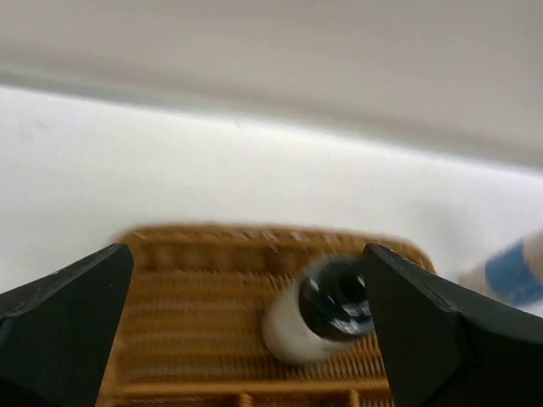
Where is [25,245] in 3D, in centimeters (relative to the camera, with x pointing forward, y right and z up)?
(35.3, -21.7, -3.7)

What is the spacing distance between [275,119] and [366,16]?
0.167 m

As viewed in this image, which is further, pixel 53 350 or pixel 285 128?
pixel 285 128

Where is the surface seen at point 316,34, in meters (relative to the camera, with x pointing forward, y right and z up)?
(0.439, 0.048, 0.180)

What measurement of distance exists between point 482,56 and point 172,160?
367mm

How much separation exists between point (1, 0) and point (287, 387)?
17.41 inches

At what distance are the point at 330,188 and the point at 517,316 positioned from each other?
41.8 cm

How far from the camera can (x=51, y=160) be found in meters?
0.404

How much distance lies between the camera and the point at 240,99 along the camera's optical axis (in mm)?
521

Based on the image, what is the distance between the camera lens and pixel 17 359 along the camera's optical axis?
0.079m

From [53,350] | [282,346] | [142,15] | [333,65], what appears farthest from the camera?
[333,65]

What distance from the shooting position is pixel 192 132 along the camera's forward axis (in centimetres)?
47.8

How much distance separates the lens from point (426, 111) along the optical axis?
55.0cm

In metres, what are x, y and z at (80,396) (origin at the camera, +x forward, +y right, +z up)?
(0.107, -0.051, -0.052)

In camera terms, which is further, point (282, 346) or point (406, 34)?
point (406, 34)

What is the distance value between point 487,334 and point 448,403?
0.023m

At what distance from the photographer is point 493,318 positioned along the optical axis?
78mm

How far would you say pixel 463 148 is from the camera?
616mm

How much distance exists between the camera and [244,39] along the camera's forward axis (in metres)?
0.442

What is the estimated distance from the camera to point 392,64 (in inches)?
18.86

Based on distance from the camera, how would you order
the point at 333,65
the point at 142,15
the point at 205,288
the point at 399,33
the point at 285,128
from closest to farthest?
the point at 205,288, the point at 142,15, the point at 399,33, the point at 333,65, the point at 285,128

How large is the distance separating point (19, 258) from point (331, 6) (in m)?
0.375

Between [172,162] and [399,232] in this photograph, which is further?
[399,232]
